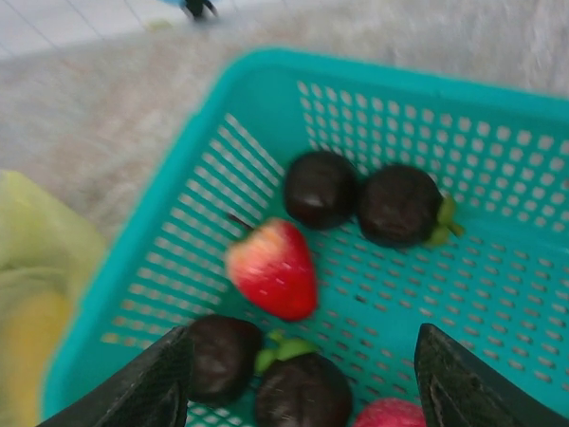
Horizontally, the teal basket @ (508, 287) falls on this side of the gripper in the photo: right
Compared with the dark brown fruit @ (321, 185), the teal basket @ (508, 287) sits to the right in the photo.
Looking at the image, the dark brown fruit @ (321, 185) is positioned relative to the teal basket @ (508, 287) in this vertical direction: up.
